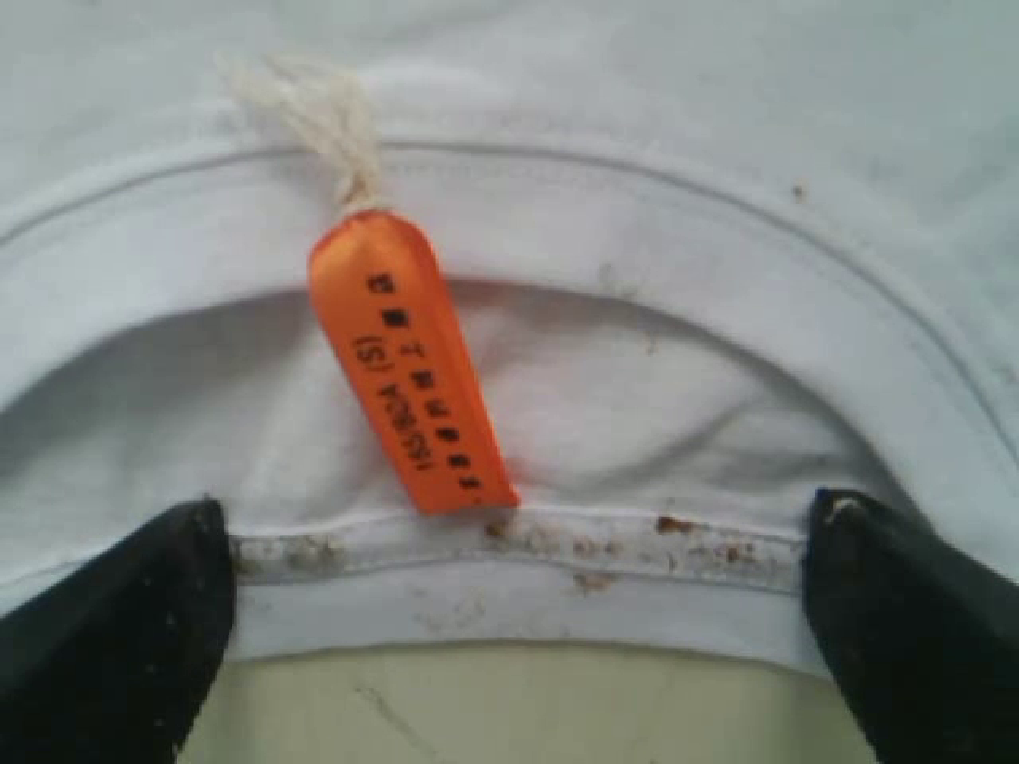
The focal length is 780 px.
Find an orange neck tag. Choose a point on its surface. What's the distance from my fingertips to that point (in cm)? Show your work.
Where the fingertips would meet: at (517, 555), depth ≈ 12.0 cm
Orange neck tag: at (411, 365), depth ≈ 9.7 cm
Ahead = object depth − fingertip depth = 9.7 − 12.0 = -2.3 cm
Right of the fingertips ≈ -1.3 cm
Down from the fingertips ≈ -3.0 cm
Straight-line distance = √(ahead² + right² + down²) = √((-2.3)² + (-1.3)² + (-3.0)²) = 4.0 cm
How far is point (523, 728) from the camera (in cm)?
13.9
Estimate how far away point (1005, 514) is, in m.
0.119
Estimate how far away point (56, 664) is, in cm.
7.8
